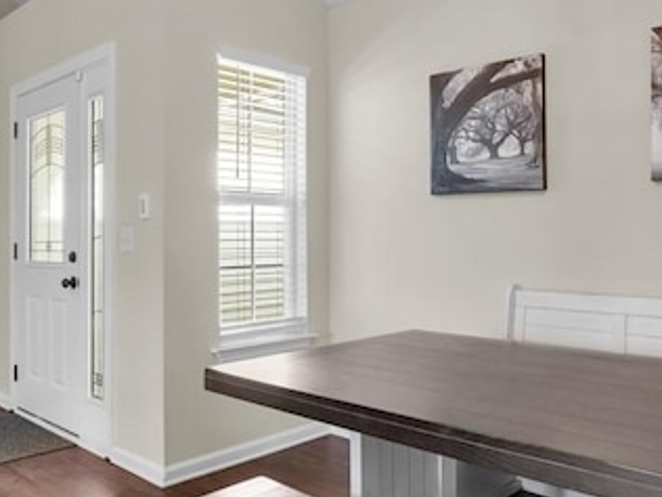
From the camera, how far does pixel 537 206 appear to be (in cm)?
311

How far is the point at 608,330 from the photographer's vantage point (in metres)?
2.78

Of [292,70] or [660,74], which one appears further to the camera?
[292,70]

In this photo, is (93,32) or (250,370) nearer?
(250,370)

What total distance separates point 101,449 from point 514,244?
2410 millimetres

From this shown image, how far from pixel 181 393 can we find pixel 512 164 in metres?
1.94

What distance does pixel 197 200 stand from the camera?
3.31 m

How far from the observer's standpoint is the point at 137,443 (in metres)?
3.31

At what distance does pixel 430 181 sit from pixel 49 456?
2520 millimetres

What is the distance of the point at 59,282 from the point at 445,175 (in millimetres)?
2345

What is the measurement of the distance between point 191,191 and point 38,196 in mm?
1492

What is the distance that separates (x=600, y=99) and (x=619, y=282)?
0.80m

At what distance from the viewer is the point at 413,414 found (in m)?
1.49

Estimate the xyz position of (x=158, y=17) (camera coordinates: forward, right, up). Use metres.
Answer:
(3.19, -0.83, 1.10)

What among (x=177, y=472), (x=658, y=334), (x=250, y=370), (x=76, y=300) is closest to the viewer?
(x=250, y=370)

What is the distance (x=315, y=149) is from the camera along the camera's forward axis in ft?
13.0

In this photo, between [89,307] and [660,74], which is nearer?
[660,74]

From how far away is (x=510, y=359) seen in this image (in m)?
2.11

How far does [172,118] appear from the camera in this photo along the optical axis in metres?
3.17

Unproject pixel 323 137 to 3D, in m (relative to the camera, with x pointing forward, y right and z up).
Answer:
(4.00, -0.04, 0.67)

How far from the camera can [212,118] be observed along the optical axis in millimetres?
3379

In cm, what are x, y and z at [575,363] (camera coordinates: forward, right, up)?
(203, 75, -36)

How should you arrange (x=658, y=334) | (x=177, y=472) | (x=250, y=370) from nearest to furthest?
(x=250, y=370) < (x=658, y=334) < (x=177, y=472)
